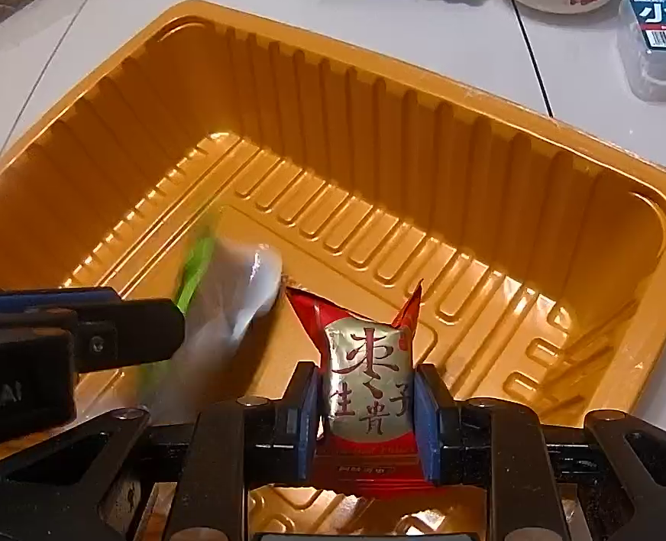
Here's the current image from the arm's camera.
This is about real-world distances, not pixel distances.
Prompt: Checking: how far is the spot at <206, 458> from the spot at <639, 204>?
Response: 15.0cm

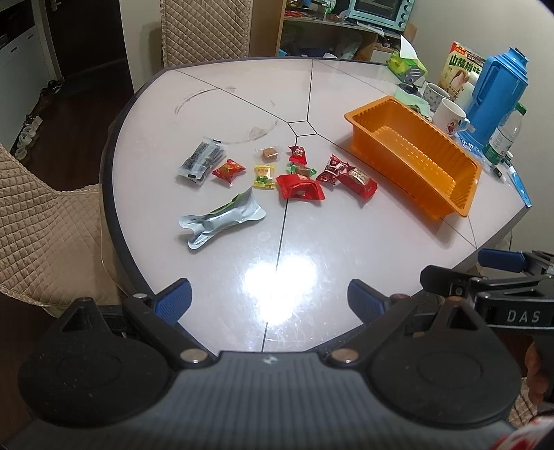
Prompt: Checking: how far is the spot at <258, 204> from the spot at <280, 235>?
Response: 5.9cm

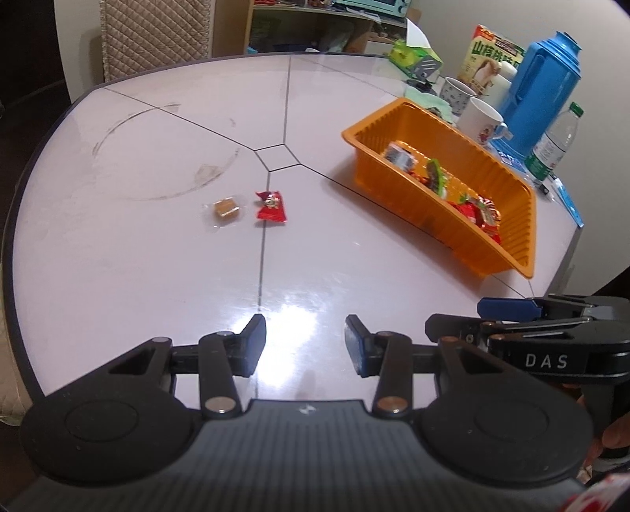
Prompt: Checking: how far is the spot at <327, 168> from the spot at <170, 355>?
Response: 33.0cm

